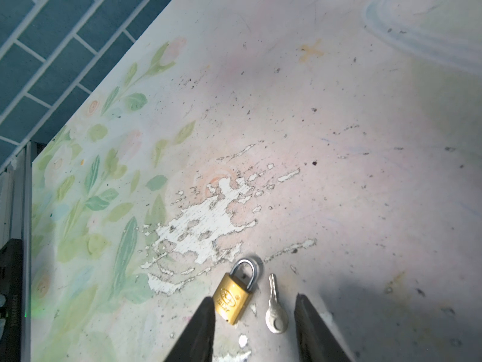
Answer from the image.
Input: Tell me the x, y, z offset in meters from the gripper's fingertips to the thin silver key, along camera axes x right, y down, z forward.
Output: (0.016, 0.019, 0.025)
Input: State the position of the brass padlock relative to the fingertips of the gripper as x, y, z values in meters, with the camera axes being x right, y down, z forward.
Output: (-0.011, 0.011, 0.031)
